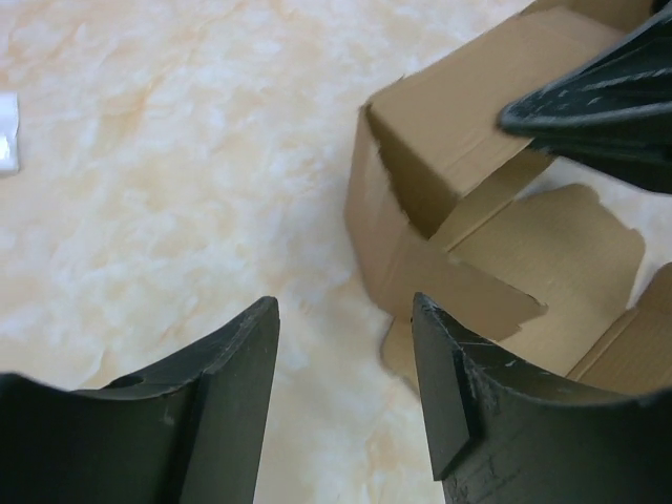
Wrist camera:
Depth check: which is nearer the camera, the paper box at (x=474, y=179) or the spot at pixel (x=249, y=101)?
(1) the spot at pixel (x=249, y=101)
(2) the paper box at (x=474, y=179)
2

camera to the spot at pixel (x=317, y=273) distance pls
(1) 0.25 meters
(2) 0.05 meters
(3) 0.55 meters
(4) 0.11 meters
1

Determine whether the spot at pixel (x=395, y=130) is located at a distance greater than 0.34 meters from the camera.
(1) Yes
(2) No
2

